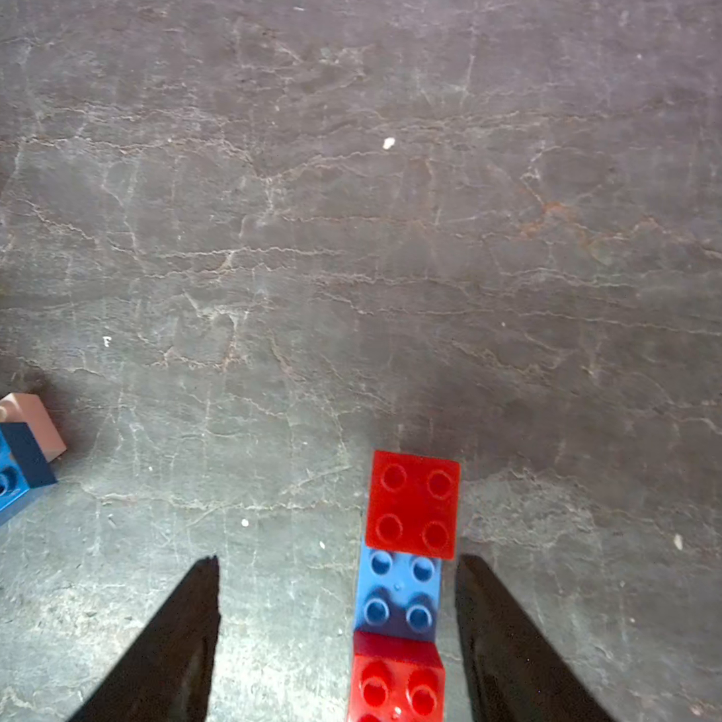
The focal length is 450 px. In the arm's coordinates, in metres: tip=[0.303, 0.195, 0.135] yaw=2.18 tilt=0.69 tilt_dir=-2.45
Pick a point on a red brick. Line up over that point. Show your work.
Red brick: pixel (411, 504)
Spot straight below the gripper: (348, 509)
Offset right in the image ≈ 0.024 m
Offset up in the image ≈ 0.009 m
Image right, in the arm's axes = (cos(yaw), sin(yaw)) = (cos(2.18), sin(2.18)) = (-0.572, 0.820)
Image up, in the arm's axes = (-sin(yaw), cos(yaw)) = (-0.820, -0.572)
Move = offset right × image right + offset up × image up = 0.024 × (-0.572, 0.820) + 0.009 × (-0.820, -0.572) = (-0.021, 0.015) m
Target = tip + move = (0.303, 0.195) + (-0.021, 0.015) = (0.282, 0.210) m
Length of the move = √((-0.021)² + 0.015²) = 0.026 m
Lined up before the move (within 0.02 m)? 0.026 ≥ 0.02, so no
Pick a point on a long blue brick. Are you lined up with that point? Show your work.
Long blue brick: pixel (398, 595)
Spot straight below the gripper: (348, 509)
Offset right in the image ≈ 0.020 m
Offset up in the image ≈ -0.025 m
Image right, in the arm's axes = (cos(yaw), sin(yaw)) = (cos(2.18), sin(2.18)) = (-0.572, 0.820)
Image up, in the arm's axes = (-sin(yaw), cos(yaw)) = (-0.820, -0.572)
Move = offset right × image right + offset up × image up = 0.020 × (-0.572, 0.820) + (-0.025) × (-0.820, -0.572) = (0.009, 0.031) m
Target = tip + move = (0.303, 0.195) + (0.009, 0.031) = (0.312, 0.226) m
Length of the move = √(0.009² + 0.031²) = 0.032 m
Lined up (within 0.02 m)? 0.032 ≥ 0.02, so no
